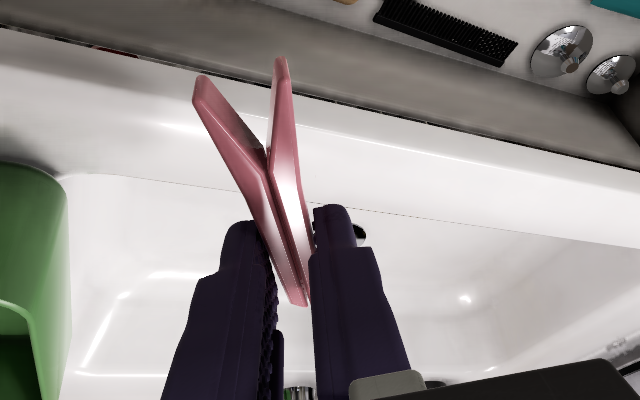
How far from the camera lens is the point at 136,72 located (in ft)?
0.658

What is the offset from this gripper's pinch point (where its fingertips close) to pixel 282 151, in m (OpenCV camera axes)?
(-0.001, -0.029, -0.034)

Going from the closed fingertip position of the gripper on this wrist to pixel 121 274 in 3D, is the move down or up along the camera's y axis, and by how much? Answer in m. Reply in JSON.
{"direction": "down", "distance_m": 0.056}

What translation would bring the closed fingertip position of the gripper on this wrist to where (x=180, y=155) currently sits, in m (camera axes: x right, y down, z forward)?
(-0.058, -0.038, 0.071)

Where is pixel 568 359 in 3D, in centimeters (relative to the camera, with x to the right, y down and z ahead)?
(30.2, 19.4, 56.9)

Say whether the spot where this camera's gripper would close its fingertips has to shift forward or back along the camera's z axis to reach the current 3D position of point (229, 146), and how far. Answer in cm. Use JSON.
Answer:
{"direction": "back", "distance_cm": 3.7}

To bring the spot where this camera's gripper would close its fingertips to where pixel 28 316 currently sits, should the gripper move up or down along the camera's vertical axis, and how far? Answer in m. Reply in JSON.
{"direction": "down", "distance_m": 0.030}

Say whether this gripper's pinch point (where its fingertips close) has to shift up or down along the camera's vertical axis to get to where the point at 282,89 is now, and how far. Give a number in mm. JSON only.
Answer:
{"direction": "up", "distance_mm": 42}

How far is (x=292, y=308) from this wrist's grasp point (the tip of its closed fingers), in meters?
0.392

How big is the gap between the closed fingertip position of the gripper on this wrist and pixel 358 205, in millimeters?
124

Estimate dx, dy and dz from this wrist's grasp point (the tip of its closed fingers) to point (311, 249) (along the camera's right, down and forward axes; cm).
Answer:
(0.6, -0.2, -1.3)

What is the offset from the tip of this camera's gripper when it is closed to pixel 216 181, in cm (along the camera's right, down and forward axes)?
(-4.5, -2.6, 8.8)

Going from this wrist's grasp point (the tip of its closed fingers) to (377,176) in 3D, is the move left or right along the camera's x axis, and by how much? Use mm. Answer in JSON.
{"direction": "right", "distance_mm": 40}

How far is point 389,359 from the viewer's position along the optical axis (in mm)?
83

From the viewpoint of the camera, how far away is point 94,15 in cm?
34.3

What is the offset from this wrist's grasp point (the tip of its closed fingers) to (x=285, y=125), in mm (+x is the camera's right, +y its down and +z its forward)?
(0, -34, -39)

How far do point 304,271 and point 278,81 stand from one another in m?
0.062

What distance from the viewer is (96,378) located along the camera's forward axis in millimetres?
434
